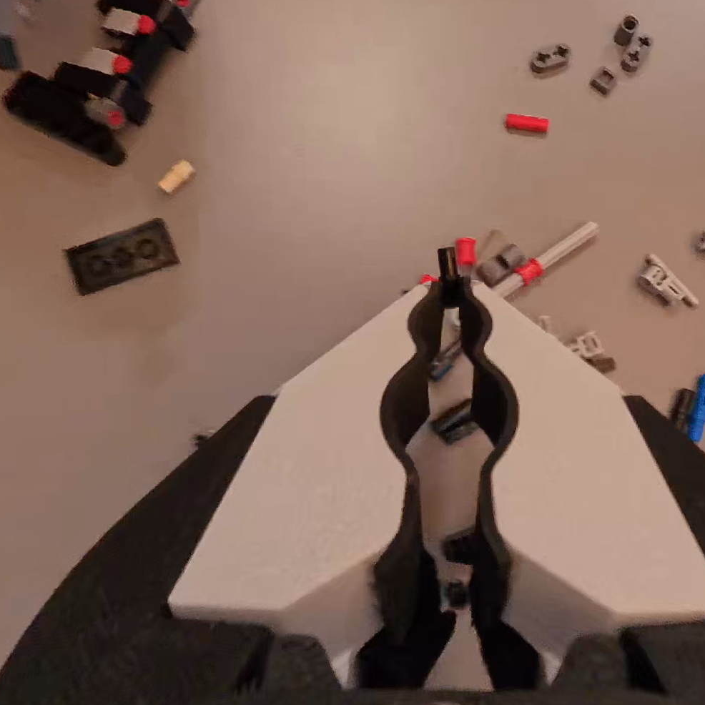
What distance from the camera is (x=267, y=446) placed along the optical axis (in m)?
0.088

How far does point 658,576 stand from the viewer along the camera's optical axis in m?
0.062

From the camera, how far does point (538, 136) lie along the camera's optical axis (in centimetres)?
20.3

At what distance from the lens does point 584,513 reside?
2.79 inches

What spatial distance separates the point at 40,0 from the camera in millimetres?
223

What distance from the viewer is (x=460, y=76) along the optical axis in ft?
0.683

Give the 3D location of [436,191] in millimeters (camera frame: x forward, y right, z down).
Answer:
(203, 32, -58)

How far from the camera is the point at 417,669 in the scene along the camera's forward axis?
0.181 meters

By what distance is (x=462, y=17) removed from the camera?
0.211 metres

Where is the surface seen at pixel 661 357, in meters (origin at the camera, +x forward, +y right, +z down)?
(0.188, 0.110, 0.002)

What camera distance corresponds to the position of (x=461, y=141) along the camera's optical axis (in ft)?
0.672

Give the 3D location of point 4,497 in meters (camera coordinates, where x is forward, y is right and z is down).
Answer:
(0.200, -0.103, 0.044)
